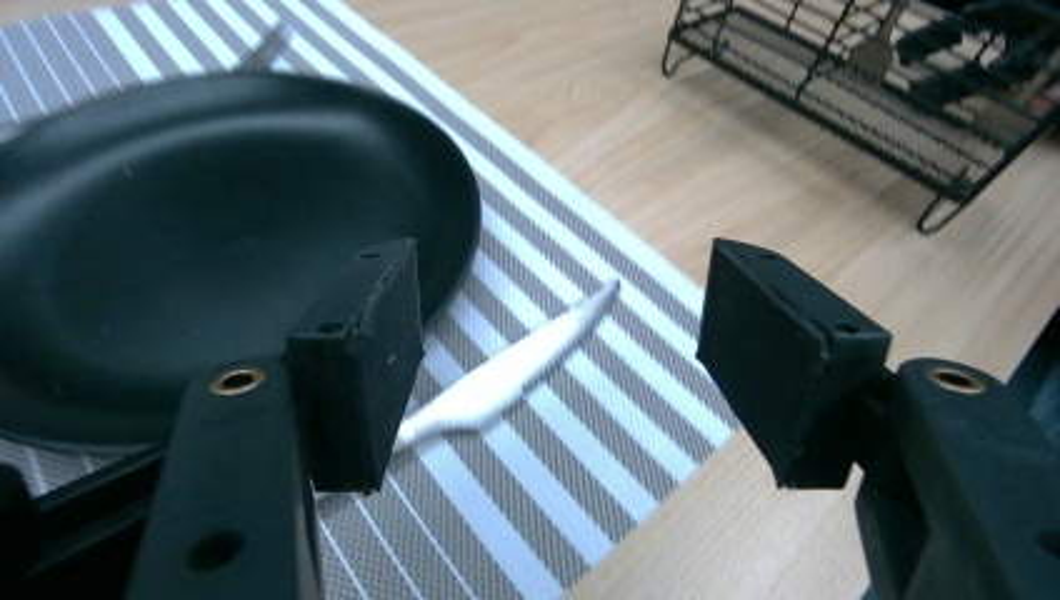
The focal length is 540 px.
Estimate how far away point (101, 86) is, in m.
0.314
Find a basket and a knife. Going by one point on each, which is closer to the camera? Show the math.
Basket: pixel (863, 106), depth ≈ 39.0 cm
Knife: pixel (513, 371), depth ≈ 21.8 cm
Comparison: 21.8 < 39.0
Closer to the camera: knife
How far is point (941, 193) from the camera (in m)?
0.305
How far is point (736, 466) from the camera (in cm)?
21.0
